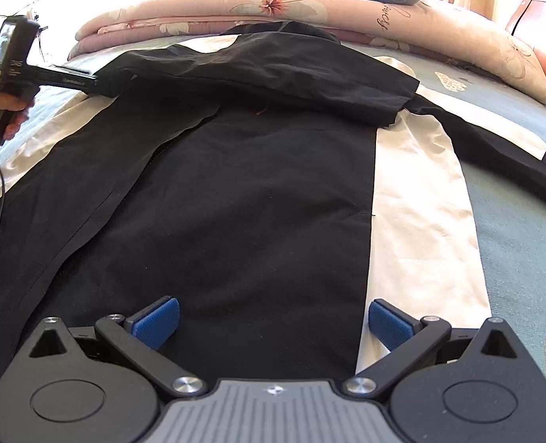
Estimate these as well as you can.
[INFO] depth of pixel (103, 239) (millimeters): 174
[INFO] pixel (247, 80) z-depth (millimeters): 299
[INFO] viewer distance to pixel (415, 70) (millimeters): 522
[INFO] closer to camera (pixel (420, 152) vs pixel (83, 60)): pixel (420, 152)
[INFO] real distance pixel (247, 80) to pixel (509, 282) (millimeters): 312
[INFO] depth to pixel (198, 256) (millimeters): 168
